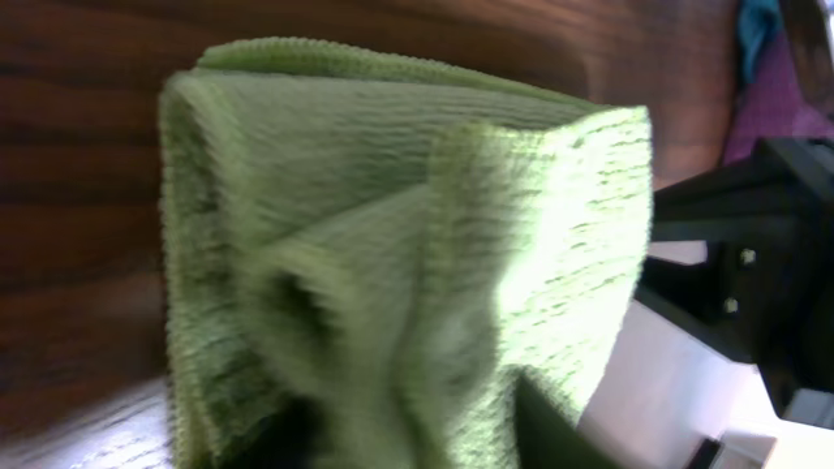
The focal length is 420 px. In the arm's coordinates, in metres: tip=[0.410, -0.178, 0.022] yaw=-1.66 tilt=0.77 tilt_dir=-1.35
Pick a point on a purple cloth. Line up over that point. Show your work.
Purple cloth: at (774, 115)
Where the gripper would land: (337, 334)
Gap right in the image ≈ 0.336 m
Gap up in the image ≈ 0.070 m
Image right, in the arm's axes = (cos(yaw), sin(yaw)) = (cos(-1.66), sin(-1.66)) = (-0.089, -0.996)
Image up, in the arm's axes = (-sin(yaw), cos(yaw)) = (0.996, -0.089)
Move = gap right × image right + gap up × image up = 0.336 × (-0.089, -0.996) + 0.070 × (0.996, -0.089) = (0.040, -0.341) m
New position = tip + move = (0.410, -0.178) + (0.040, -0.341) = (0.450, -0.519) m
Distance to move = √(0.040² + (-0.341)²) = 0.343 m
Lined up to begin with (within 0.02 m)? 0.343 ≥ 0.02, so no
